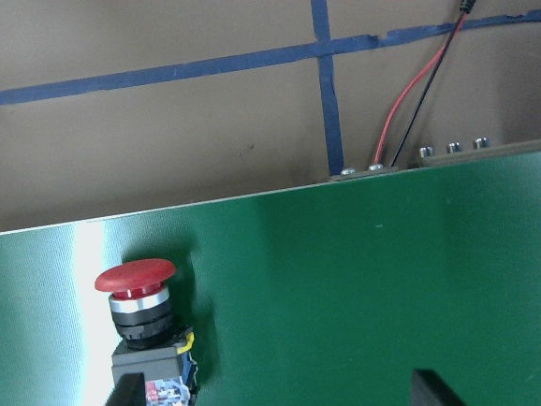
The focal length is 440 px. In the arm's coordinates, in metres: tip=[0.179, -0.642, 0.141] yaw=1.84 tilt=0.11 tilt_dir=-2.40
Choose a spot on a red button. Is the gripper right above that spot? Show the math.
Red button: at (134, 280)
Going straight down, the gripper lands at: (273, 331)
Offset right in the image ≈ -0.066 m
Offset up in the image ≈ 0.033 m
Image right, in the arm's axes = (cos(yaw), sin(yaw)) = (cos(1.84), sin(1.84)) = (-0.266, 0.964)
Image up, in the arm's axes = (-sin(yaw), cos(yaw)) = (-0.964, -0.266)
Move = offset right × image right + offset up × image up = -0.066 × (-0.266, 0.964) + 0.033 × (-0.964, -0.266) = (-0.014, -0.072) m
Goal = tip + move = (0.179, -0.642) + (-0.014, -0.072) = (0.165, -0.714) m
Distance to move = √((-0.014)² + (-0.072)²) = 0.073 m
Lined up (within 0.02 m)? 0.073 ≥ 0.02, so no
